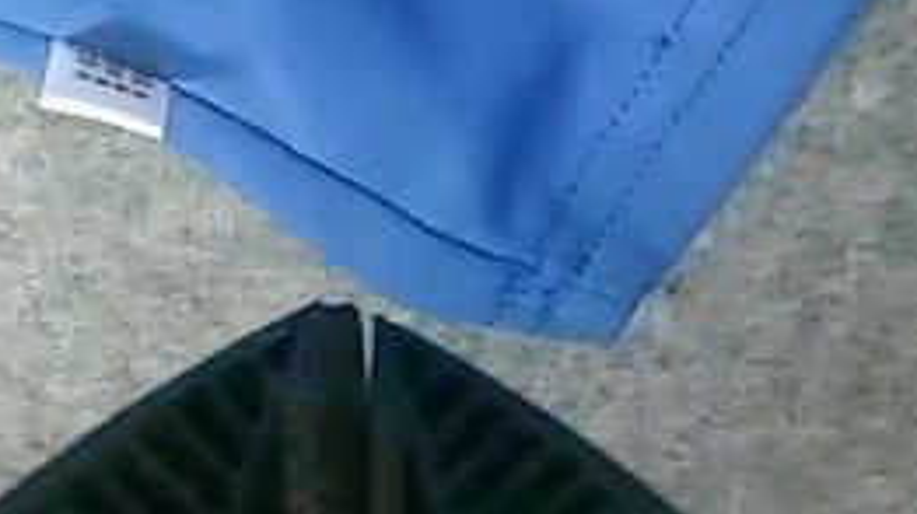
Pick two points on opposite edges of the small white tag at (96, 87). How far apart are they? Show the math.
True span ~ 1.6 cm
Opposite edges: (47, 74), (169, 107)
Apparent span = sqrt((169 - 47)**2 + (107 - 74)**2) = 126 px
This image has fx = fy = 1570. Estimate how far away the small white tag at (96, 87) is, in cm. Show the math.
Distance from the camera = focal length * true span / apparent span = 1570 * 1.6 / 126 = 19.9 cm
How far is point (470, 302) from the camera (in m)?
0.215
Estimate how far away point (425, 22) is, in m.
0.196
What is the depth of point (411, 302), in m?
0.217
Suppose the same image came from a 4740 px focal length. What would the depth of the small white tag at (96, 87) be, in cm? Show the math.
Distance from the camera = focal length * true span / apparent span = 4740 * 1.6 / 126 = 60.2 cm
